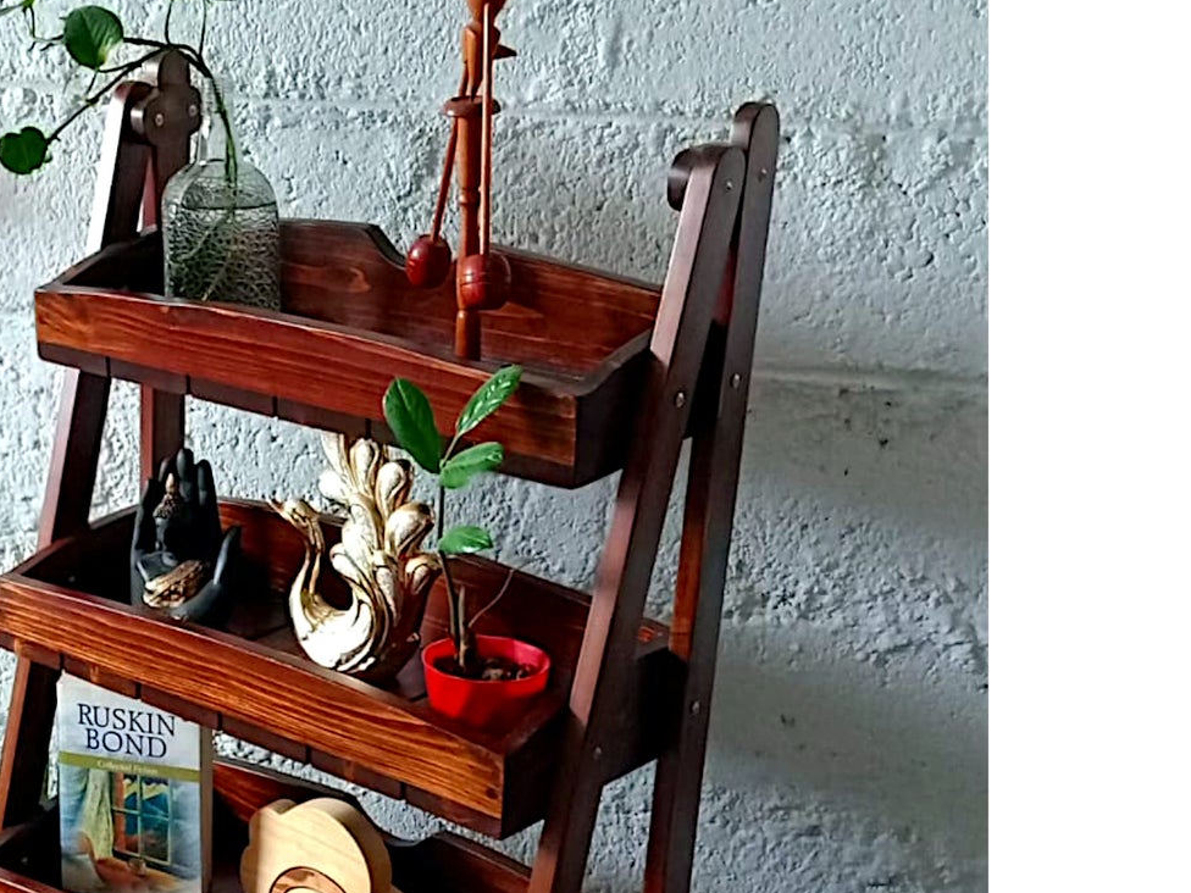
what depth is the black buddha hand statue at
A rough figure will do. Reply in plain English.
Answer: 2.8 m, roughly.
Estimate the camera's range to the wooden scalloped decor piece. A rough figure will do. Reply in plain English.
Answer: It's roughly 2.8 m from the lens.
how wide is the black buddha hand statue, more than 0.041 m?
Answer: Yes.
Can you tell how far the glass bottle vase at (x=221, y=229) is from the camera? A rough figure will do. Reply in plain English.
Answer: Depth: 2.7 m.
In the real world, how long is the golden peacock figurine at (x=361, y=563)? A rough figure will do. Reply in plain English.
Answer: My estimate is 0.2 m.
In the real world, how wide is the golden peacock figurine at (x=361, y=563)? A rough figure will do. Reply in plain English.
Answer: Roughly 0.1 m.
